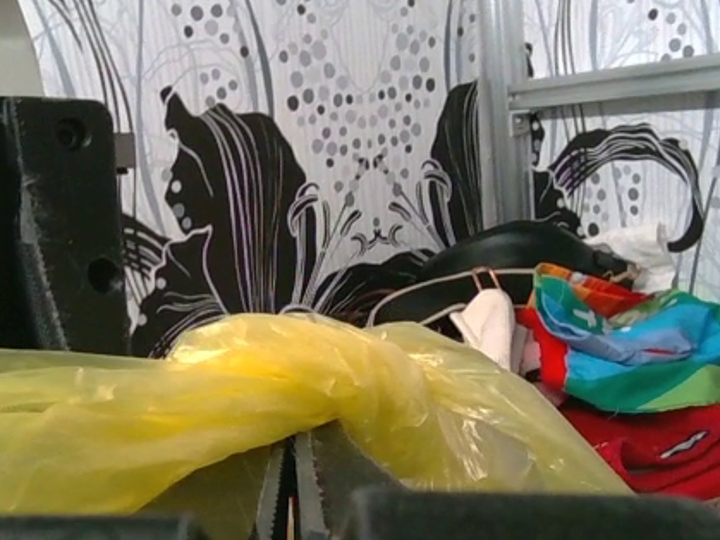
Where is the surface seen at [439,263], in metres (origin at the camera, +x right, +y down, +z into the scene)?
(0.083, -0.006, 0.737)

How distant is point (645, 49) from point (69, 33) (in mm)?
542

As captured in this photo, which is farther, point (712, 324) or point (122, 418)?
point (712, 324)

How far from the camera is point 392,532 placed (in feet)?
0.110

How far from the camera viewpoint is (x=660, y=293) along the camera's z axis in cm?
70.5

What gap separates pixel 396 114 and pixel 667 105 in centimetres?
27.2

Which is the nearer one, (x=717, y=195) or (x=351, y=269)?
(x=717, y=195)

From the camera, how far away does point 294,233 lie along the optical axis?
73.0cm

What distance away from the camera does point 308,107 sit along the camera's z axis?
714 mm

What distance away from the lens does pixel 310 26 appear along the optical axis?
2.295 feet

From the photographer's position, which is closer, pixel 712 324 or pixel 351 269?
pixel 712 324

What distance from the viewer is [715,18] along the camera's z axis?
0.632 meters

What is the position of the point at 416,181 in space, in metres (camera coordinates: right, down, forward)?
(0.065, -0.103, 0.809)

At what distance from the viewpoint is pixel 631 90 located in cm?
69.4

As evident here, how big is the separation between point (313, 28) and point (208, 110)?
14.4 cm

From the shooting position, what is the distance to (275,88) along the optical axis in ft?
2.262

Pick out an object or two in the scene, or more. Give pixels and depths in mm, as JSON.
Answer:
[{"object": "bag", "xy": [79, 423], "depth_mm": 93}, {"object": "flowered wall", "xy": [337, 97], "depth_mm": 731}]

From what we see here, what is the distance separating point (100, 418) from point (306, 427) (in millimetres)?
32
